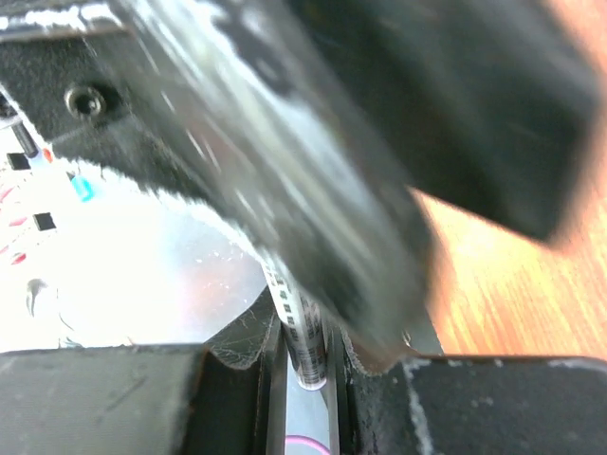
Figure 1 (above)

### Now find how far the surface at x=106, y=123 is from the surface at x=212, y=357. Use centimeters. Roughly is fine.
5

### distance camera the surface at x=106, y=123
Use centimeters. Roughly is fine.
7

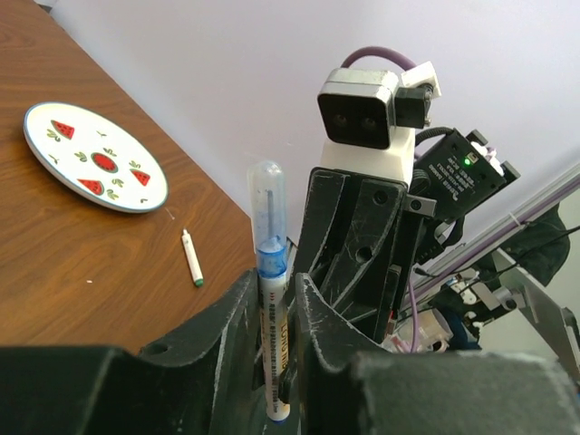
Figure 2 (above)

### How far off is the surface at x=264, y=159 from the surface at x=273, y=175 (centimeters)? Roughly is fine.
71

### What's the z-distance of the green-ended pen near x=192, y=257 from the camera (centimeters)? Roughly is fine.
53

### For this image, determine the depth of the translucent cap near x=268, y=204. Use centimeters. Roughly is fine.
13

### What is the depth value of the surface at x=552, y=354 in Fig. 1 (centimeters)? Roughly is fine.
30

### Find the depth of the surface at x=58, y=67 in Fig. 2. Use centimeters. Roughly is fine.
61

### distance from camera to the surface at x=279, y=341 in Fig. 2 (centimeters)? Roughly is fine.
15

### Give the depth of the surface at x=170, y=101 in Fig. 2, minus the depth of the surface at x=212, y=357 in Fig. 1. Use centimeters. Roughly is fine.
77

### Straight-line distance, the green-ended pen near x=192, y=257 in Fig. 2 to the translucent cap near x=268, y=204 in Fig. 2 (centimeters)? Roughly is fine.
43

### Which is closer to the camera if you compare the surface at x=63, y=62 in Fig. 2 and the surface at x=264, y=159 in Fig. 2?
surface at x=63, y=62 in Fig. 2

